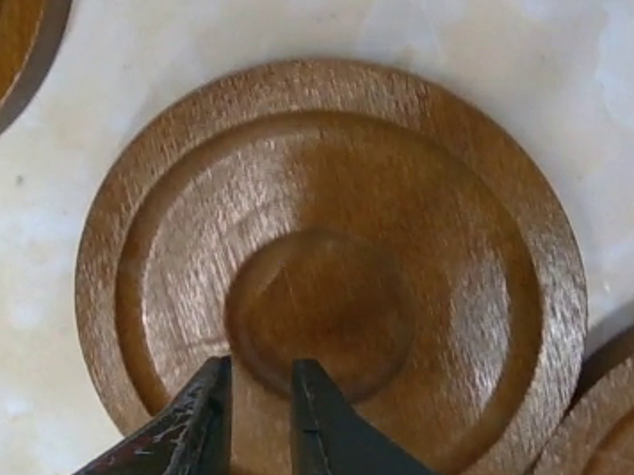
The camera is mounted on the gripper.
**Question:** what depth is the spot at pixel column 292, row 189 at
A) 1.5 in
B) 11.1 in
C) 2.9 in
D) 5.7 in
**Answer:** D

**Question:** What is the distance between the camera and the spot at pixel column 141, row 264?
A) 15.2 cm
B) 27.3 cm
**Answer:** A

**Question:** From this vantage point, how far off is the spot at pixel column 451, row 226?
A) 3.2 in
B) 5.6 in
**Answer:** B

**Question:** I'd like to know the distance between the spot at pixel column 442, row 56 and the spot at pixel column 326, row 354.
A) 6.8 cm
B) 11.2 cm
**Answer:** A

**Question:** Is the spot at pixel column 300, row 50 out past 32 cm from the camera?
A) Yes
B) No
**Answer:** B

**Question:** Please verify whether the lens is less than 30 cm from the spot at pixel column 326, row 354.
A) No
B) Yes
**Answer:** B

